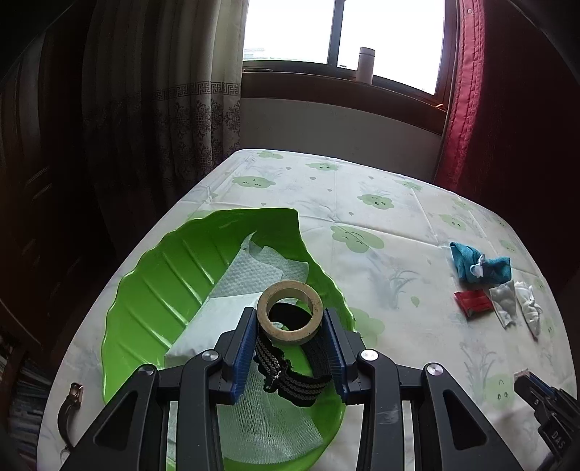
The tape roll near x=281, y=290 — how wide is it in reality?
Approximately 36 millimeters.
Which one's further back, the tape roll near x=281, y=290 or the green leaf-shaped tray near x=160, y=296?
Looks like the green leaf-shaped tray.
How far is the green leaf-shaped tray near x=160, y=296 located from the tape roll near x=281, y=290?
About 112 millimeters.
